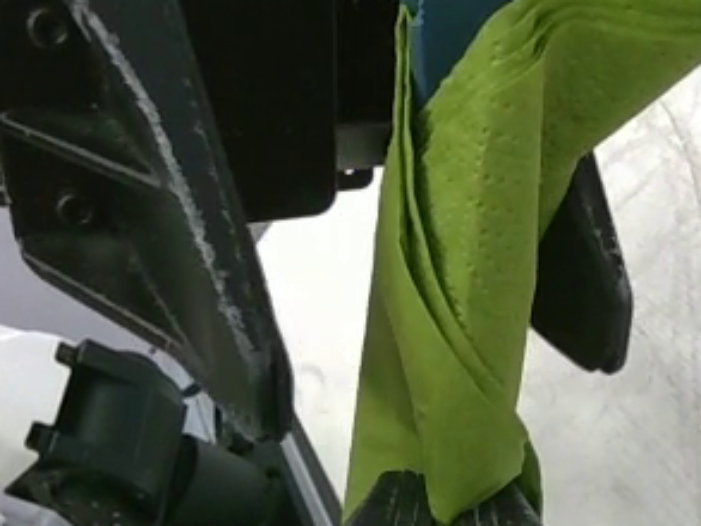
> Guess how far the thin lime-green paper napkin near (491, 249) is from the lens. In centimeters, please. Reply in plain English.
Approximately 11.8 cm.
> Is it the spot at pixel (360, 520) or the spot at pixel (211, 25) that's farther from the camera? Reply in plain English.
The farther one is the spot at pixel (211, 25).
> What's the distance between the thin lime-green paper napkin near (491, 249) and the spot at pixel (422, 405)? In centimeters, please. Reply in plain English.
2.2 cm
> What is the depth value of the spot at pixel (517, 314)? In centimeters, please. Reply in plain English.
It's roughly 11.9 cm from the lens.
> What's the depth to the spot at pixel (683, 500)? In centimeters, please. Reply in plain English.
About 33.8 cm from the camera.
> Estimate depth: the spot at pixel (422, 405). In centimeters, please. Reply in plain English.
Roughly 11.9 cm.
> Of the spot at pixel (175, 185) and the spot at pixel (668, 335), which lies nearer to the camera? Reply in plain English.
Closer: the spot at pixel (175, 185)
